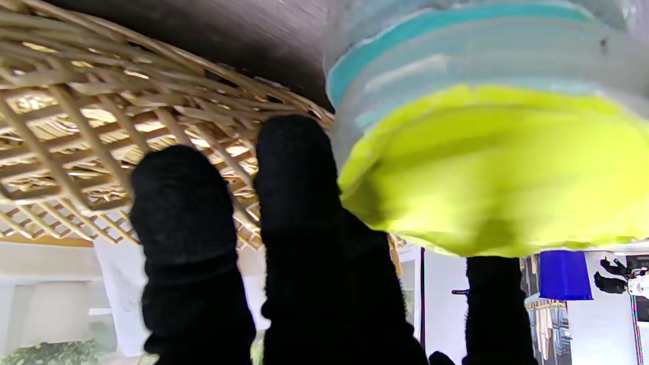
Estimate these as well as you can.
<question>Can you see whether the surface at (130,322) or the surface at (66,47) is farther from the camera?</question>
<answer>the surface at (130,322)</answer>
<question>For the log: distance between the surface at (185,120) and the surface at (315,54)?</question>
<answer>2.5 in</answer>
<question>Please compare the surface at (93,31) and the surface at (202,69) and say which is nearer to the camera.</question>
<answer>the surface at (93,31)</answer>
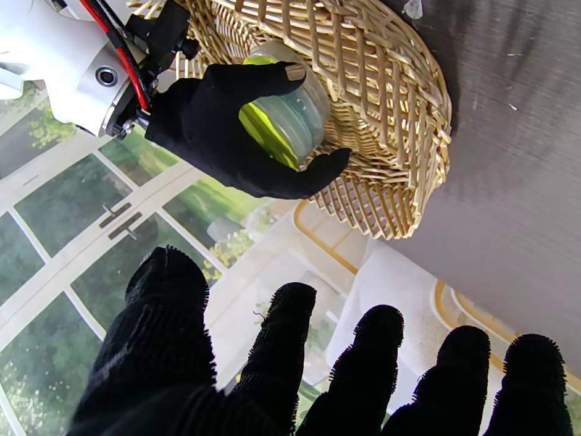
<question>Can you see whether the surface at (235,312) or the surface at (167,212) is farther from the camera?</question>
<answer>the surface at (167,212)</answer>
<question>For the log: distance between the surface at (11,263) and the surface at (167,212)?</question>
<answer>13.6 in</answer>
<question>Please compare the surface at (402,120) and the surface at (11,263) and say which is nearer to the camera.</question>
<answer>the surface at (402,120)</answer>
